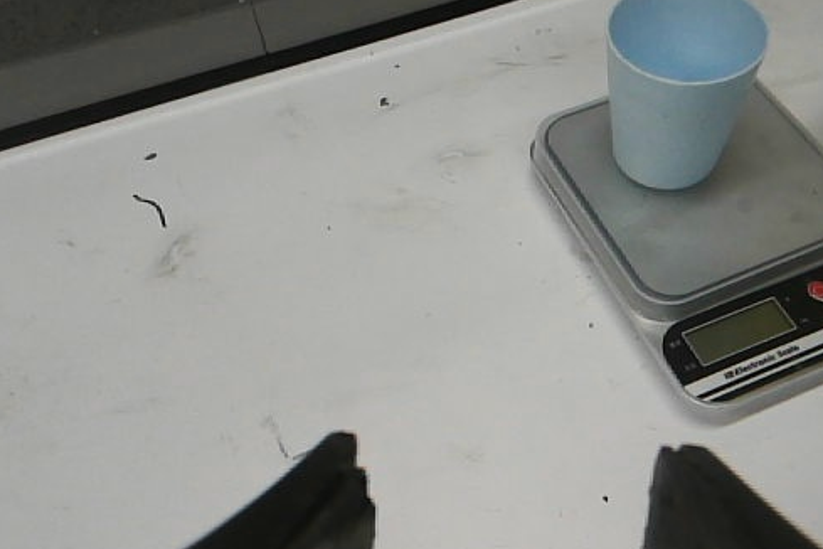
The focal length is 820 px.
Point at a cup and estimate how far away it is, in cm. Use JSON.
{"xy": [687, 41], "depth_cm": 42.2}
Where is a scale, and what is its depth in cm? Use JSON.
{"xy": [754, 277], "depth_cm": 41.6}
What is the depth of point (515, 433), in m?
0.402
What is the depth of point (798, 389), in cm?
41.3
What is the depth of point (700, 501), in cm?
10.4
